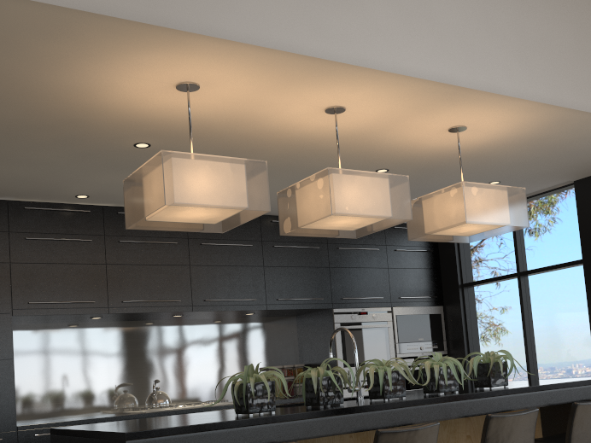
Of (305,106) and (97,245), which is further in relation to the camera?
(97,245)

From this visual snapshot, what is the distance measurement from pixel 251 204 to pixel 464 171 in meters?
2.81

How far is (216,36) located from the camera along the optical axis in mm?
3452

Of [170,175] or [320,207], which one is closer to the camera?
[170,175]

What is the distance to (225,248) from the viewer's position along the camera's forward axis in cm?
673

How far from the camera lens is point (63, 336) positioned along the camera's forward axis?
6524 millimetres

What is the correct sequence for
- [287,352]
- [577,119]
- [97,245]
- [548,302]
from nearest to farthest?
[577,119], [97,245], [548,302], [287,352]

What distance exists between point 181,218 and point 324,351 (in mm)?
3711

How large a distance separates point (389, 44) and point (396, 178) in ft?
2.32

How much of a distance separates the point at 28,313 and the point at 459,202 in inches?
132

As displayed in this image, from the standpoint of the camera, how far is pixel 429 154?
5446 mm

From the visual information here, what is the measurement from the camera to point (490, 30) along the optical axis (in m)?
4.42

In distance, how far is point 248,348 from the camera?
7.39m

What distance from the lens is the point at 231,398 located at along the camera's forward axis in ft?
23.5

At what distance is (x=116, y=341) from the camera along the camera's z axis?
674 cm

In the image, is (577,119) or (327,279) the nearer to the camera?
(577,119)

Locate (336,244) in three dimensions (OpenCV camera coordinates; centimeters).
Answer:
(40, 23, 735)

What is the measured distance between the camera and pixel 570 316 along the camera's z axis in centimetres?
661

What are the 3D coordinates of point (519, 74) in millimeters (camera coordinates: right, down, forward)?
(1320, -860, 4481)

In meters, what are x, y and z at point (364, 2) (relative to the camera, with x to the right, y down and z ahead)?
(0.35, -1.10, 3.95)

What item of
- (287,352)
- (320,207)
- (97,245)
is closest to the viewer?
(320,207)

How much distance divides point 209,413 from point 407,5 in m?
2.41

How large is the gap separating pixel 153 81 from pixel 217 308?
304cm
